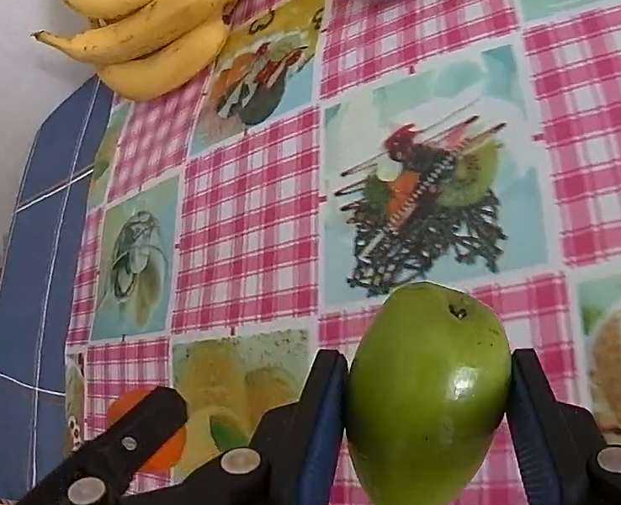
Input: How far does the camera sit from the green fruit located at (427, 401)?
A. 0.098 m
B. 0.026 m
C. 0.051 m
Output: A
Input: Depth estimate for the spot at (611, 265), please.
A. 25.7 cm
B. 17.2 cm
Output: B
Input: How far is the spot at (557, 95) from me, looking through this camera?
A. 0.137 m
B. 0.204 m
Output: B
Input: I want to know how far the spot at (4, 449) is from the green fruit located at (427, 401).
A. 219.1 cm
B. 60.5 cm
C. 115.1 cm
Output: B
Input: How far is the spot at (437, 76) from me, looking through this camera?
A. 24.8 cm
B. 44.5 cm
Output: A
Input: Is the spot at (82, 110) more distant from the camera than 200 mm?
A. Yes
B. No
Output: A
